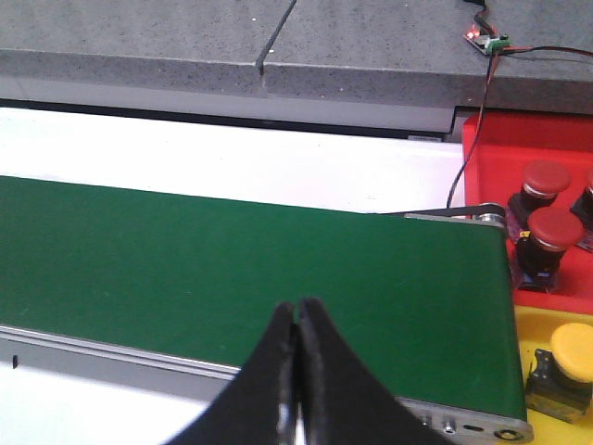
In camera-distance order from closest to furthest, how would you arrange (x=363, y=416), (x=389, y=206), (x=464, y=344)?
1. (x=363, y=416)
2. (x=464, y=344)
3. (x=389, y=206)

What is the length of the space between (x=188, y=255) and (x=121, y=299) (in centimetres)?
5.9

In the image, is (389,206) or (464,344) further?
(389,206)

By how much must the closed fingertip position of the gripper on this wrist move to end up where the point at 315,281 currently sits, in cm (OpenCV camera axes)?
(1.3, 2.0, 22.3)

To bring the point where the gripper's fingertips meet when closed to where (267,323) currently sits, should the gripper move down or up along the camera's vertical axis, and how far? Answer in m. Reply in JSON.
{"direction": "down", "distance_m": 0.046}

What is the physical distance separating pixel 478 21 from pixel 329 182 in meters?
0.245

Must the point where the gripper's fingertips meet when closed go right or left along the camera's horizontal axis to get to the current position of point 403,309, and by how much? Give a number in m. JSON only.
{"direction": "right", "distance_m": 0.073}

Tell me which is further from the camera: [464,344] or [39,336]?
[39,336]

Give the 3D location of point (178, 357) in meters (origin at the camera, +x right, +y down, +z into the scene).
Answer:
(-0.077, 0.097, 0.307)

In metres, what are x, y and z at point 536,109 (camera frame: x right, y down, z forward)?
(0.252, -0.106, 0.477)

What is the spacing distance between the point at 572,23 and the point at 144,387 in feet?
1.925

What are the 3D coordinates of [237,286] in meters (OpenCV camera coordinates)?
(-0.042, 0.056, 0.342)

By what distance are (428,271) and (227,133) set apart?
34.4cm

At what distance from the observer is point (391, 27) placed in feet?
1.798

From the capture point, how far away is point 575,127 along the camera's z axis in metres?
0.489

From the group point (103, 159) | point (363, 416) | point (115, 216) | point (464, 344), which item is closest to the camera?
point (363, 416)

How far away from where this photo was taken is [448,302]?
0.319 meters

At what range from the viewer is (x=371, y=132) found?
56.2 centimetres

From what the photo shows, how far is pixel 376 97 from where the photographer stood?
0.509m

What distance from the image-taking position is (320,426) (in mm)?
65

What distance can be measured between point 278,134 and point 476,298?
0.338 meters

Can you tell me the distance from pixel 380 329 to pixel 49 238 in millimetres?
285

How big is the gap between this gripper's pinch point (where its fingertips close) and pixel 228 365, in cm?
20.2

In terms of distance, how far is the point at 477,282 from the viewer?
0.328 m

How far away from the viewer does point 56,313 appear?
33.8cm

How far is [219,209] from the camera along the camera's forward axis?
397mm
